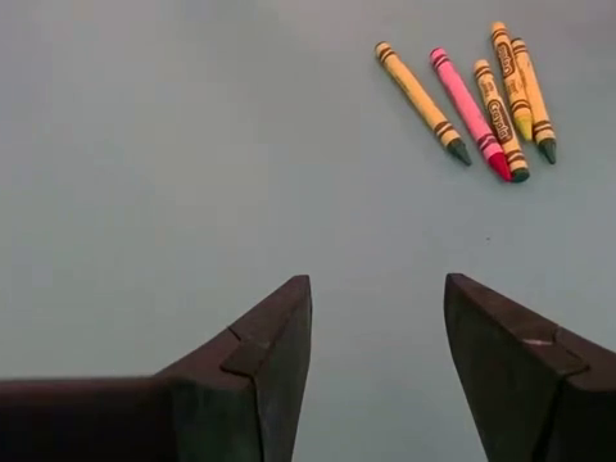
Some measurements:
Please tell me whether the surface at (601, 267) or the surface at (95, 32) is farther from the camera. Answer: the surface at (95, 32)
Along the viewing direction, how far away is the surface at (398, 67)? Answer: 219 millimetres
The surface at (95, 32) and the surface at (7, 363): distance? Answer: 187 millimetres
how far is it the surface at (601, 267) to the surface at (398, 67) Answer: 138 millimetres
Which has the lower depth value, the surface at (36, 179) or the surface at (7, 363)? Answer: the surface at (7, 363)
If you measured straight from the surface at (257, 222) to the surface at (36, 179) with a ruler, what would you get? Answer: 102 millimetres
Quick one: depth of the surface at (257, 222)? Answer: 179 millimetres
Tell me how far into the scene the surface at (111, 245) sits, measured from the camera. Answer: 174 millimetres
